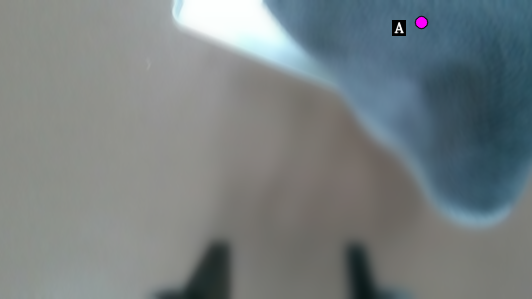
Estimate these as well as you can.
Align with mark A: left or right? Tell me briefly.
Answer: Should be right.
